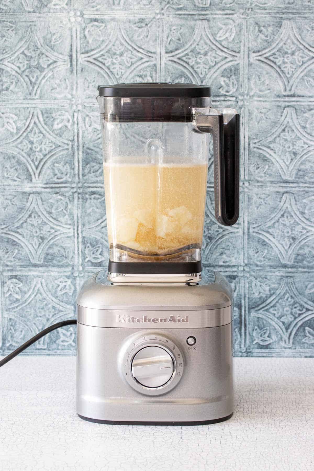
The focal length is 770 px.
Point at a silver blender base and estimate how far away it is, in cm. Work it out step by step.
Position in the image: (164, 333)
Endpoints: (78, 353), (230, 351)
Apparent size = √((230 - 78)² + (353 - 351)²) = 152 px
Actual size ≈ 18.7 cm
Distance = focal length × actual size / apparent size = 770 × 18.7 / 152 = 94.7 cm
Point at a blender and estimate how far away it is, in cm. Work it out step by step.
Position in the image: (159, 262)
Endpoints: (150, 422), (168, 85)
Apparent size = √((168 - 150)² + (422 - 85)²) = 337 px
Actual size ≈ 42.0 cm
Distance = focal length × actual size / apparent size = 770 × 42.0 / 337 = 96.0 cm
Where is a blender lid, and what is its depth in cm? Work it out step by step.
Position in the image: (154, 90)
Endpoints: (98, 90), (209, 90)
Apparent size = 209 - 98 = 111 px
Actual size ≈ 13.6 cm
Distance = focal length × actual size / apparent size = 770 × 13.6 / 111 = 94.3 cm
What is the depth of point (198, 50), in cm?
116.8
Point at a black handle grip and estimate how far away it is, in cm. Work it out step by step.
Position in the image: (224, 164)
Endpoints: (219, 115), (230, 225)
Apparent size = √((230 - 219)² + (225 - 115)²) = 111 px
Actual size ≈ 13.9 cm
Distance = focal length × actual size / apparent size = 770 × 13.9 / 111 = 96.4 cm
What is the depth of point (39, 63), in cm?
117.5
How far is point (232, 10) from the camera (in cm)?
116.1
